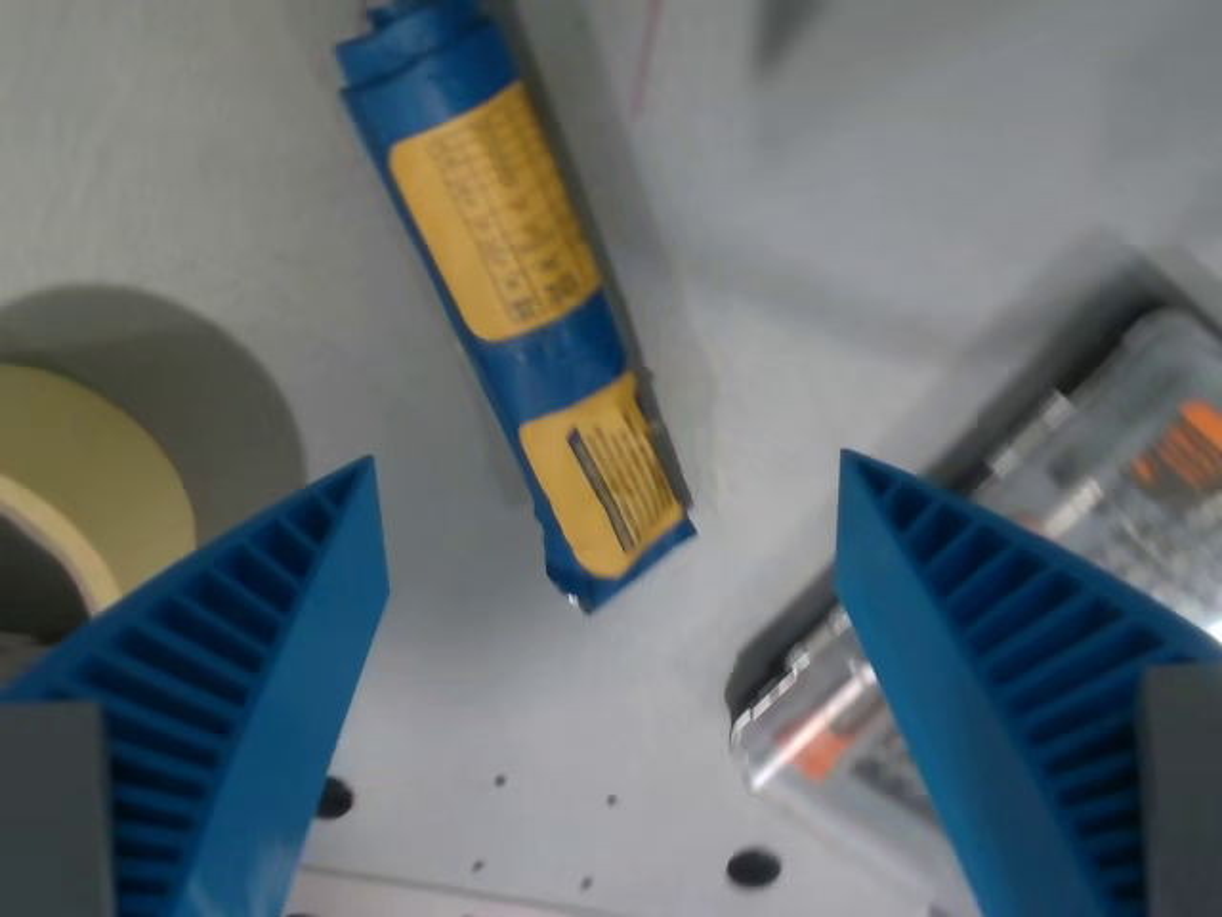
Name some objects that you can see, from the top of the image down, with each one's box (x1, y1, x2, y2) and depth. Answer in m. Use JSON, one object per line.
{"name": "blue battery pack", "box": [336, 0, 695, 611], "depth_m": 0.243}
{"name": "clear plastic case", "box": [731, 309, 1222, 915], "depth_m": 0.295}
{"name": "masking tape roll", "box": [0, 365, 195, 615], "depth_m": 0.277}

